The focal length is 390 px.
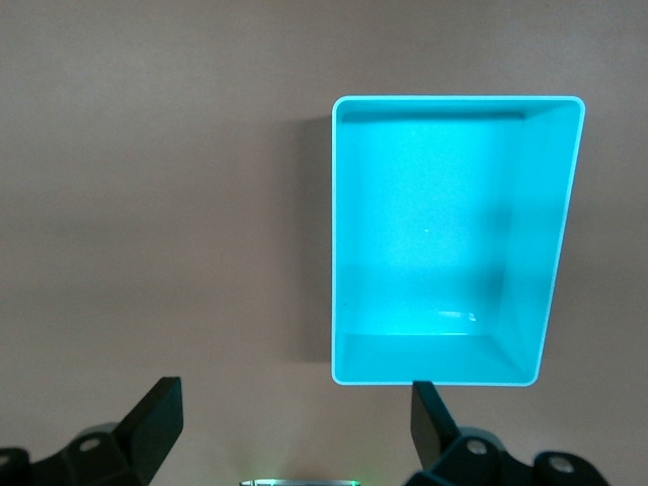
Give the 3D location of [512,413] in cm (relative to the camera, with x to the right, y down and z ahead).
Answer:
(27.4, 24.9, 57.2)

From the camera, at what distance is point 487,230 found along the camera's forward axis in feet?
1.62

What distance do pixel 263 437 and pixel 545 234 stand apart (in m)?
0.48

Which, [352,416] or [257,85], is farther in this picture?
[352,416]

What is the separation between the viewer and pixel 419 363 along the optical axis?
0.48 metres

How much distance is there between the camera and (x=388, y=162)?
1.562ft

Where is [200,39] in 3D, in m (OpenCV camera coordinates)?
(-0.144, -0.234, 0.445)

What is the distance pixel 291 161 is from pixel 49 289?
1.250 feet

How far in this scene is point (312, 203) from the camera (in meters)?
0.49

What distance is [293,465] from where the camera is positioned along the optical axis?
0.61 meters

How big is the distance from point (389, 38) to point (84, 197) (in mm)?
423

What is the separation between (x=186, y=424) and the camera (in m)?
0.59

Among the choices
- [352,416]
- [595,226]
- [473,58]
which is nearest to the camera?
[473,58]

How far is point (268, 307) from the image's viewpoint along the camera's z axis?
535mm

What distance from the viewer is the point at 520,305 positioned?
0.47m

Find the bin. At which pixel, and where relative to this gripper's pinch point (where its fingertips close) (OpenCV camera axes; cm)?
(458, 99), offset (13.1, -19.2, 19.3)

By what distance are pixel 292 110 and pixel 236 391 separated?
1.315 ft
